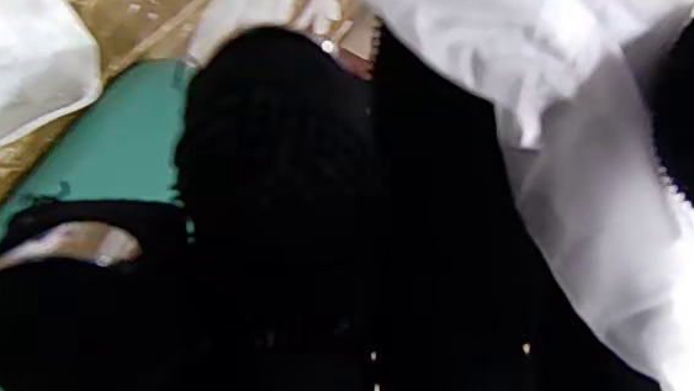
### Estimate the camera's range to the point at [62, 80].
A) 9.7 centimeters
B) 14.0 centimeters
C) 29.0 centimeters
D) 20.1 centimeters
C) 29.0 centimeters

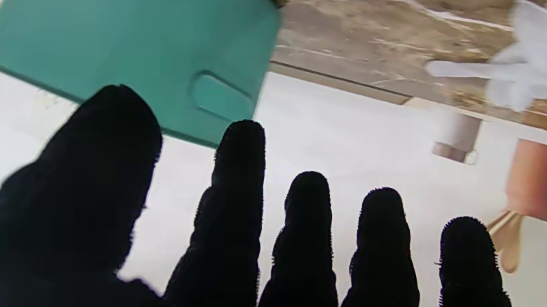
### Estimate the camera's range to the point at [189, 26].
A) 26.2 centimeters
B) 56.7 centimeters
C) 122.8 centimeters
A) 26.2 centimeters

